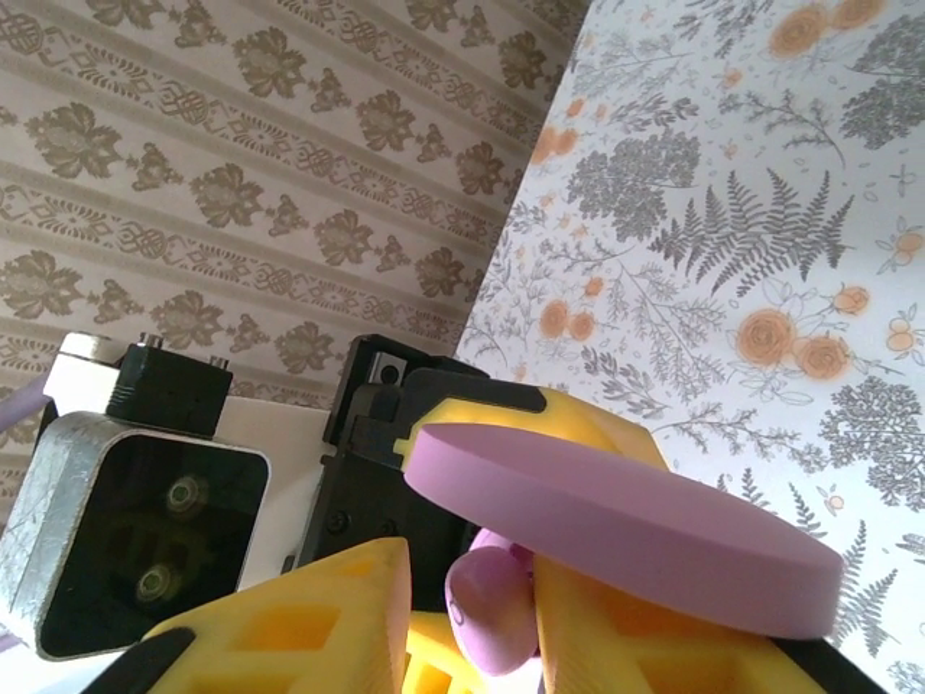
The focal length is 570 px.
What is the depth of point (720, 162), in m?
0.455
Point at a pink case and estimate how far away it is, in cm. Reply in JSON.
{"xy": [688, 548], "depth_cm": 5.3}
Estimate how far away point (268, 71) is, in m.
0.571
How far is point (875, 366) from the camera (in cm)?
33.6
